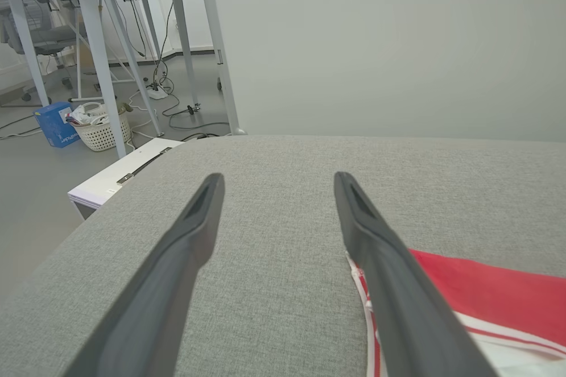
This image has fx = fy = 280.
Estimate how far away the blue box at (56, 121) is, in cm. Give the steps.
True span ≈ 22.8 cm
Edge pixels: (50, 104), (64, 145)
Span in pixels = √((64 - 50)² + (145 - 104)²) = 43 px
Depth = focal length × true span / span in pixels = 280 × 22.8 / 43 = 148.5 cm
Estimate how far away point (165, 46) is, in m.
2.848
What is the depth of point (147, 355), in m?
0.053
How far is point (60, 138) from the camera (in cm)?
148.6
